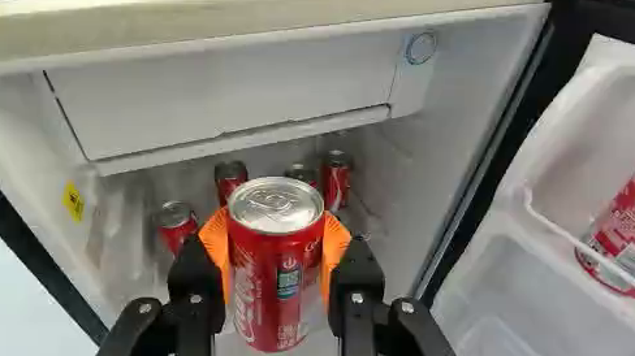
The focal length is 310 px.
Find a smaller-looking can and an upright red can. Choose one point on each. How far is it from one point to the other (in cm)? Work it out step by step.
Smaller-looking can: pixel (177, 224), depth ≈ 43.9 cm
Upright red can: pixel (279, 282), depth ≈ 17.6 cm
Gap in the image plane ≈ 14.4 cm
Depth gap = 43.9 - 17.6 = 26.3 cm
Straight-line distance = sqrt(gap in the image plane^2 + depth gap^2) = sqrt(14.4^2 + 26.3^2) = 30.0 cm
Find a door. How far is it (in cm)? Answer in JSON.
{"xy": [514, 302], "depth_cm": 29.3}
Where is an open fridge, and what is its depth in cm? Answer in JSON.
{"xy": [208, 3], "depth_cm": 17.2}
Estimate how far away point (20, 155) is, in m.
0.21
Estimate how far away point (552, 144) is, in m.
0.23
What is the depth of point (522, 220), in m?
0.26
